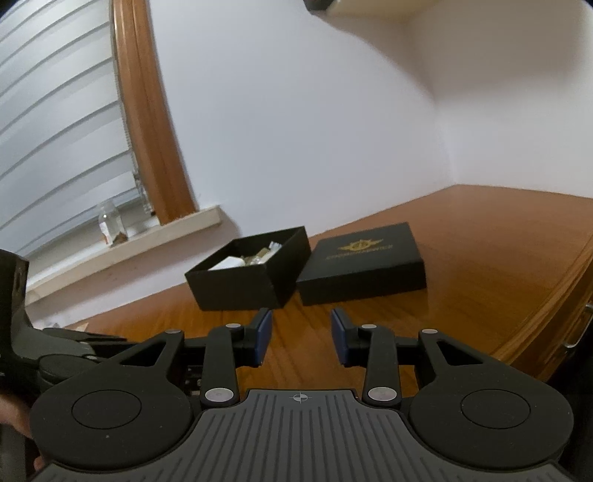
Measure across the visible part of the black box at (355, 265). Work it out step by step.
Actual size ≈ 12.6 cm
Edge pixels: (300, 275), (420, 254)
Size in pixels = √((420 − 300)² + (275 − 254)²) = 122 px
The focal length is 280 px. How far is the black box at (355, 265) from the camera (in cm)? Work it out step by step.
Distance = focal length × actual size ÷ size in pixels = 280 × 12.6 ÷ 122 = 28.9 cm
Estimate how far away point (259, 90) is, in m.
0.46
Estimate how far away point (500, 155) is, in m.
0.45
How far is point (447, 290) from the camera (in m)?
0.24
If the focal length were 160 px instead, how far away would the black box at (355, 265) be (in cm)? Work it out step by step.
Distance = focal length × actual size ÷ size in pixels = 160 × 12.6 ÷ 122 = 16.5 cm
